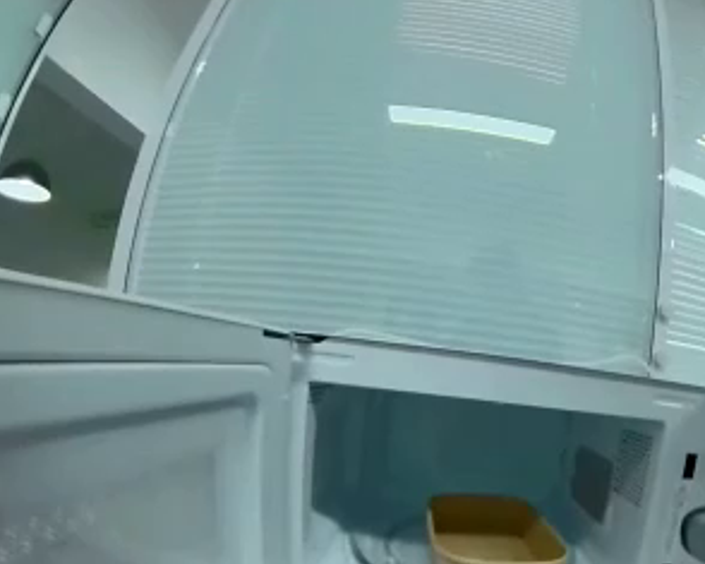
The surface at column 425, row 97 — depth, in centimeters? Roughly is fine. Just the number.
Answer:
75
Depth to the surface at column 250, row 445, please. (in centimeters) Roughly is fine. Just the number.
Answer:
21
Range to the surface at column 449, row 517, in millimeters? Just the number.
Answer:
327
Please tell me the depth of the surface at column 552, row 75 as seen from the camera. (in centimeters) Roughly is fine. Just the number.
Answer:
71
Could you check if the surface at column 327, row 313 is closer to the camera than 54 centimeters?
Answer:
No
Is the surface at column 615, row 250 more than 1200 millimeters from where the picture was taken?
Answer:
No
